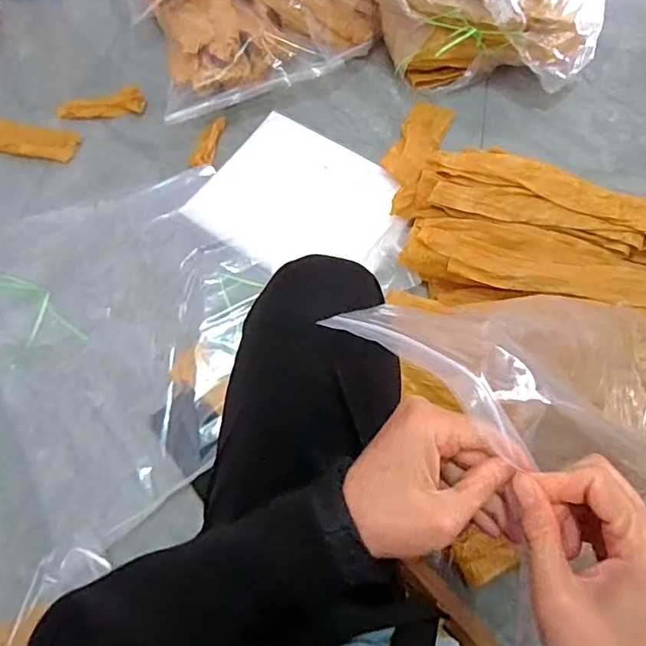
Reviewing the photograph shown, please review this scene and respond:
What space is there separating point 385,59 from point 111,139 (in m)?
0.543

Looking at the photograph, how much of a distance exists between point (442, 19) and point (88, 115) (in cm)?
68.2

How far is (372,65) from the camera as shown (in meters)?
0.975

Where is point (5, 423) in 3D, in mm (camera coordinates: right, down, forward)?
(-447, 134, 866)

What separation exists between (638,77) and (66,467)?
118.1cm

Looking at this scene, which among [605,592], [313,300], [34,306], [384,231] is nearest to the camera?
[605,592]

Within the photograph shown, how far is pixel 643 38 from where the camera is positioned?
89.0 centimetres

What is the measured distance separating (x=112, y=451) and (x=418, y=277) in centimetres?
50.2

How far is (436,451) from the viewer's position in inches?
11.23

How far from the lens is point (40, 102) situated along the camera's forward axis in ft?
3.524

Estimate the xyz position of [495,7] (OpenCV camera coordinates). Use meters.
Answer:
(0.281, -0.520, 0.747)

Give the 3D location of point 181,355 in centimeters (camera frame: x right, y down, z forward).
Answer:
(-20.5, 4.0, 83.8)

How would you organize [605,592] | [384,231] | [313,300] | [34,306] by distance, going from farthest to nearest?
[34,306] > [384,231] > [313,300] > [605,592]

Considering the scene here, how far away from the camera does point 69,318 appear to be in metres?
0.897

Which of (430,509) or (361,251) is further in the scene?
(361,251)

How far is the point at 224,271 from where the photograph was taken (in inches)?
33.44

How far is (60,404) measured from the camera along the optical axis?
2.831 ft

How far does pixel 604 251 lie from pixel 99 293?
798 millimetres

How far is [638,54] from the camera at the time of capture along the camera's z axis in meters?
0.882

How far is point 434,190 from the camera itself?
78.8 centimetres

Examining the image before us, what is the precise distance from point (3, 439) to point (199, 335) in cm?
30.4

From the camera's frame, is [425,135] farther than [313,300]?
Yes
